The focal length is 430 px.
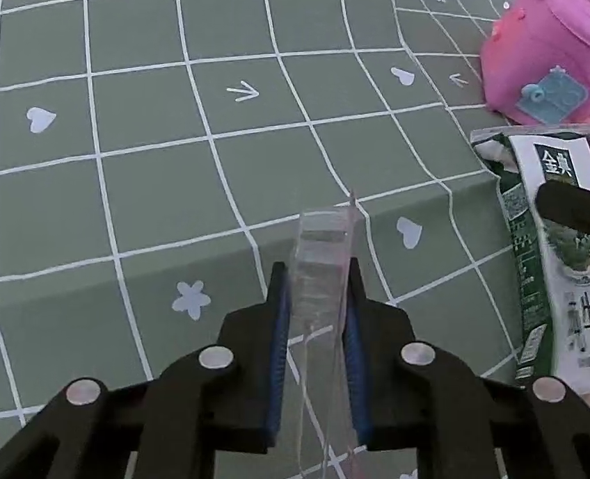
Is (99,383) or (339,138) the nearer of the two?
(99,383)

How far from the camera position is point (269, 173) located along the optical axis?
0.183 meters

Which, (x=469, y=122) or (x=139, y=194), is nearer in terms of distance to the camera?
(x=139, y=194)

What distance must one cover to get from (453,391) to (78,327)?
0.122 metres

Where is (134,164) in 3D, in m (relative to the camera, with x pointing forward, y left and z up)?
(0.166, 0.067, 0.029)

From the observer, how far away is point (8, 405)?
115 millimetres

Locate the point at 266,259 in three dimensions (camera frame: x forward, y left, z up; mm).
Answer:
(166, 11, -8)

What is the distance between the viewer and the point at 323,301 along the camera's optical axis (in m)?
0.103

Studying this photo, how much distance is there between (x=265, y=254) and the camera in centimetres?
16.7

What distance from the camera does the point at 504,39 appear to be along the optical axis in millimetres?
231

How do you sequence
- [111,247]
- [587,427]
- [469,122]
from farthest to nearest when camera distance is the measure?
1. [469,122]
2. [111,247]
3. [587,427]

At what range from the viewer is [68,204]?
15.0 centimetres

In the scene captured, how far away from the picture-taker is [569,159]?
0.652 ft

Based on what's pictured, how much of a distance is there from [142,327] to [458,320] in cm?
13.1

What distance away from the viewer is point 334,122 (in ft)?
0.677

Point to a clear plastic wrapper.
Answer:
[323, 248]

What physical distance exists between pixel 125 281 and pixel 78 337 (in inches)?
1.07

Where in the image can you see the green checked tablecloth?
(49, 175)
